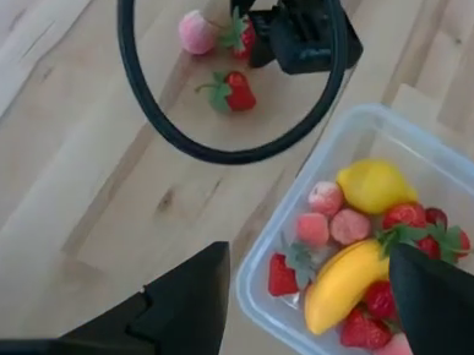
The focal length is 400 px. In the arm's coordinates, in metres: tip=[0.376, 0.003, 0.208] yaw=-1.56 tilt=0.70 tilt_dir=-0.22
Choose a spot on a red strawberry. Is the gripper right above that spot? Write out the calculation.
Red strawberry: at (365, 333)
Where the gripper would land: (240, 301)
Offset right in the picture ≈ 0.086 m
Offset up in the picture ≈ -0.023 m
Picture right, in the arm's axes = (cos(yaw), sin(yaw)) = (cos(-1.56), sin(-1.56)) = (0.011, -1.000)
Picture up, in the arm's axes = (-sin(yaw), cos(yaw)) = (1.000, 0.011)
Move = offset right * picture right + offset up * picture up = 0.086 * (0.011, -1.000) + (-0.023) * (1.000, 0.011) = (-0.022, -0.086) m
New position = tip + move = (0.376, 0.003) + (-0.022, -0.086) = (0.354, -0.083) m
Length of the move = sqrt((-0.022)^2 + (-0.086)^2) = 0.089 m
Lined up (within 0.02 m)? 0.089 >= 0.02, so no
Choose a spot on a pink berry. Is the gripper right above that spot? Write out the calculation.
Pink berry: at (325, 198)
Where the gripper would land: (240, 301)
Offset right in the picture ≈ 0.060 m
Offset up in the picture ≈ 0.074 m
Picture right, in the arm's axes = (cos(yaw), sin(yaw)) = (cos(-1.56), sin(-1.56)) = (0.011, -1.000)
Picture up, in the arm's axes = (-sin(yaw), cos(yaw)) = (1.000, 0.011)
Move = offset right * picture right + offset up * picture up = 0.060 * (0.011, -1.000) + 0.074 * (1.000, 0.011) = (0.075, -0.059) m
New position = tip + move = (0.376, 0.003) + (0.075, -0.059) = (0.451, -0.056) m
Length of the move = sqrt(0.075^2 + (-0.059)^2) = 0.095 m
Lined up (within 0.02 m)? 0.095 >= 0.02, so no
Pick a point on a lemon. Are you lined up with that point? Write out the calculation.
Lemon: at (374, 184)
Where the gripper would land: (240, 301)
Offset right in the picture ≈ 0.093 m
Offset up in the picture ≈ 0.082 m
Picture right, in the arm's axes = (cos(yaw), sin(yaw)) = (cos(-1.56), sin(-1.56)) = (0.011, -1.000)
Picture up, in the arm's axes = (-sin(yaw), cos(yaw)) = (1.000, 0.011)
Move = offset right * picture right + offset up * picture up = 0.093 * (0.011, -1.000) + 0.082 * (1.000, 0.011) = (0.083, -0.092) m
New position = tip + move = (0.376, 0.003) + (0.083, -0.092) = (0.459, -0.089) m
Length of the move = sqrt(0.083^2 + (-0.092)^2) = 0.124 m
Lined up (within 0.02 m)? 0.124 >= 0.02, so no
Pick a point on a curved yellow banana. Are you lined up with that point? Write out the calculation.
Curved yellow banana: at (358, 267)
Where the gripper would land: (240, 301)
Offset right in the picture ≈ 0.079 m
Offset up in the picture ≈ 0.022 m
Picture right, in the arm's axes = (cos(yaw), sin(yaw)) = (cos(-1.56), sin(-1.56)) = (0.011, -1.000)
Picture up, in the arm's axes = (-sin(yaw), cos(yaw)) = (1.000, 0.011)
Move = offset right * picture right + offset up * picture up = 0.079 * (0.011, -1.000) + 0.022 * (1.000, 0.011) = (0.023, -0.079) m
New position = tip + move = (0.376, 0.003) + (0.023, -0.079) = (0.399, -0.076) m
Length of the move = sqrt(0.023^2 + (-0.079)^2) = 0.082 m
Lined up (within 0.02 m)? 0.082 >= 0.02, so no
